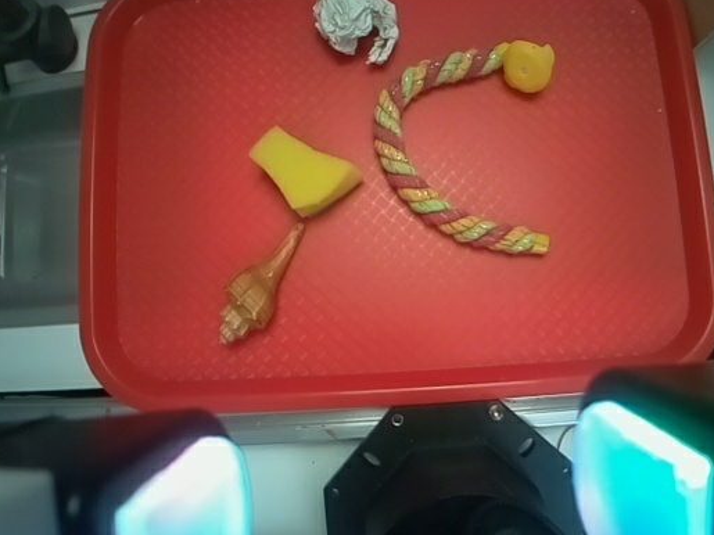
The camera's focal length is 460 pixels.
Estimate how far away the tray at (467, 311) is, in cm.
30.3
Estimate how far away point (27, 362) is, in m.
0.296
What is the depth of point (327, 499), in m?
0.272
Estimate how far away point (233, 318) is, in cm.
27.5
